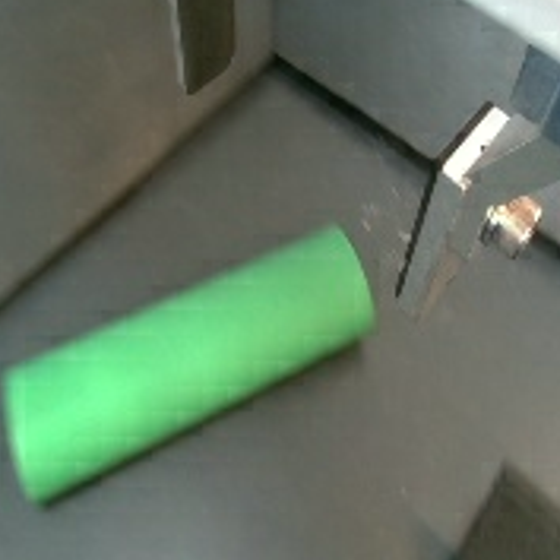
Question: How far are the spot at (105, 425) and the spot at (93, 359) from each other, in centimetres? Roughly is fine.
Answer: 2 centimetres.

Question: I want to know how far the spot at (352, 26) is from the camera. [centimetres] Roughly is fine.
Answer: 31 centimetres.

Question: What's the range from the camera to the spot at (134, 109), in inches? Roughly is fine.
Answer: 11 inches.

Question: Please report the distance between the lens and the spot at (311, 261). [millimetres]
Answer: 222 millimetres.

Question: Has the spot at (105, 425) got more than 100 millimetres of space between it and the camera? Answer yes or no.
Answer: Yes.

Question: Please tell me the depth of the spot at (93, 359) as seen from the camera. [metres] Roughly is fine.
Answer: 0.20 metres.

